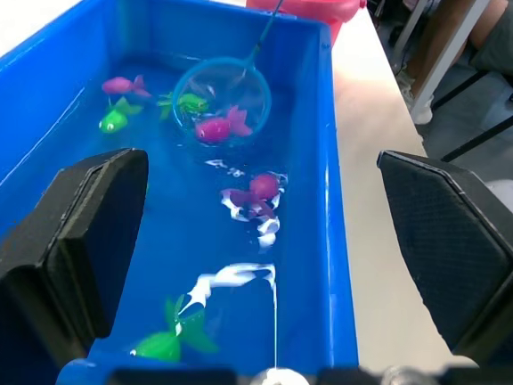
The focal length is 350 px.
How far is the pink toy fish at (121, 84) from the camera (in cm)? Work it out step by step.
Real span ≈ 3.3 cm
Endpoints: (103, 83), (144, 86)
Span in the image = √((144 - 103)² + (86 - 83)²) = 41 px
Depth = focal length × real span / span in the image = 350 × 3.3 / 41 = 28.2 cm
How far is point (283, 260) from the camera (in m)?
0.196
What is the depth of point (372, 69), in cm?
43.4
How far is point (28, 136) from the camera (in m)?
0.220
